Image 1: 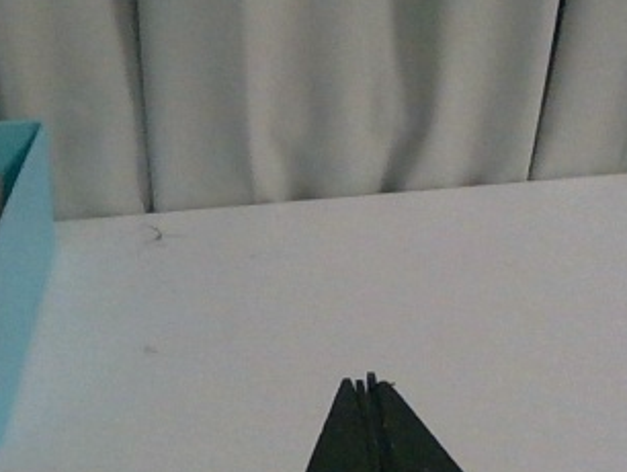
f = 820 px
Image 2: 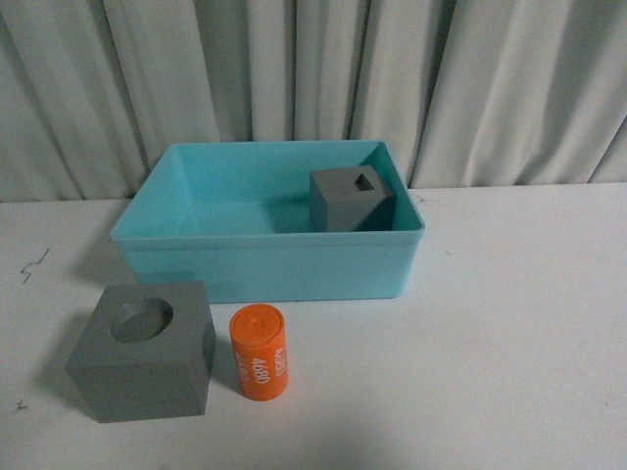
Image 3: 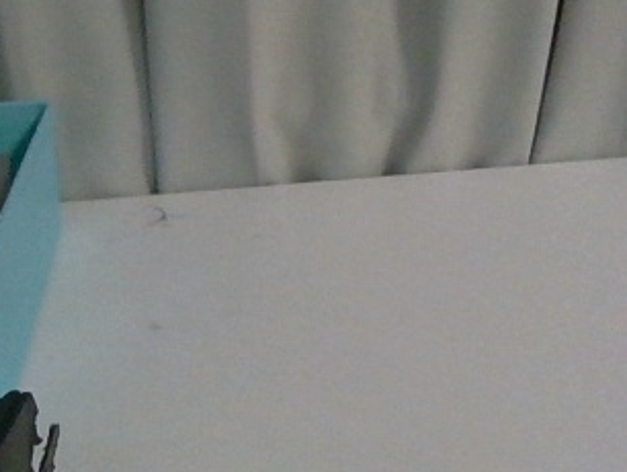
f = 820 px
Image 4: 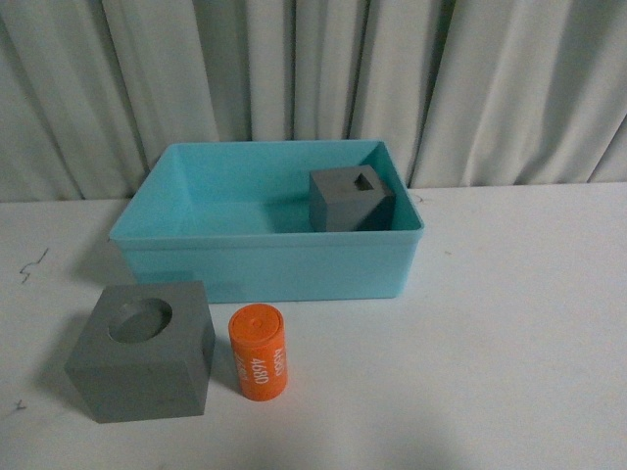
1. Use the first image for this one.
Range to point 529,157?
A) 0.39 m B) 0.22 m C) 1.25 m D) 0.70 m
D
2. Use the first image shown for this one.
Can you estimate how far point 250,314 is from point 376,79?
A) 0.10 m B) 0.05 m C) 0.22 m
C
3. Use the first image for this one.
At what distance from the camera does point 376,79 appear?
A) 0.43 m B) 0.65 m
B
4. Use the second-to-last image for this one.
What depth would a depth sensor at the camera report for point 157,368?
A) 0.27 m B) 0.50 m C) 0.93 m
B
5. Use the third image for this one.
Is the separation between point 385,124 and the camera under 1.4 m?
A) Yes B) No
A
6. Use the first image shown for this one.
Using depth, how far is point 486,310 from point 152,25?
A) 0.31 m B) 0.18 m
A
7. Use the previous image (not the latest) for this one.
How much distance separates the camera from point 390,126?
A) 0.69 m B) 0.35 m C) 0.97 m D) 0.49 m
A
